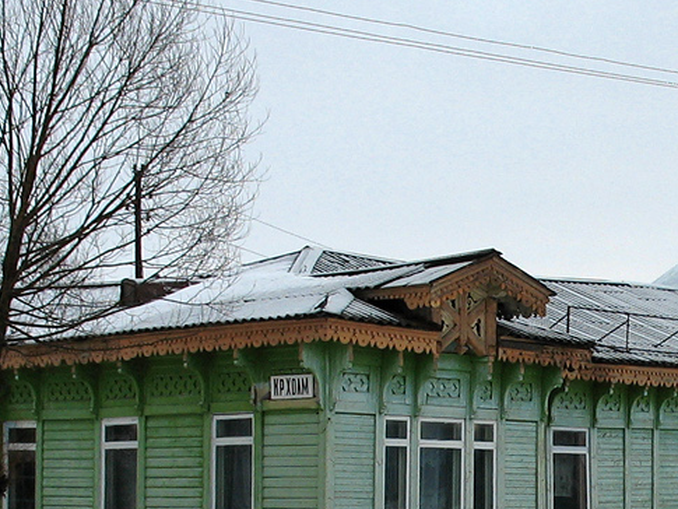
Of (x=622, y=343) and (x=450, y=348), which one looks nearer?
(x=450, y=348)

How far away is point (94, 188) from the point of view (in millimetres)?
20005

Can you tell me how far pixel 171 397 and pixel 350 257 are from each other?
457 cm

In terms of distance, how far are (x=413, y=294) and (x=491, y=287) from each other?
1.46 meters

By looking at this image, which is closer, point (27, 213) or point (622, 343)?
point (27, 213)

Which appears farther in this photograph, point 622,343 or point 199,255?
point 622,343

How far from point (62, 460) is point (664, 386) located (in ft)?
33.1

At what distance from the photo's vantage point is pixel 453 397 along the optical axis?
70.7 ft

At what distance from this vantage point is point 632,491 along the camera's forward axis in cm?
2470

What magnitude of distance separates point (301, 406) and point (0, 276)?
4.18 m

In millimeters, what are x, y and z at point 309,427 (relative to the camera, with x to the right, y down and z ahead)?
(-395, 2339, 20050)

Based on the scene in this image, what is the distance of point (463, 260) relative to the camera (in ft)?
69.6

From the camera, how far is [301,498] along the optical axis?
65.8 feet

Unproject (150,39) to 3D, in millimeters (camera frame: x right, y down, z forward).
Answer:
(-2400, -2759, 20017)

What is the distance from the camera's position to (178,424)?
22.0 meters

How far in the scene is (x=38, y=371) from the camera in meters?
24.5

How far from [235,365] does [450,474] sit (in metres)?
3.52

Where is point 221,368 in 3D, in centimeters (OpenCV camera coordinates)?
(-165, 164, 2136)

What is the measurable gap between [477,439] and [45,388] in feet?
23.9

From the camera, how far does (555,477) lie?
23.7m

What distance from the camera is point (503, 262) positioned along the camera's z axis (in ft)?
70.5
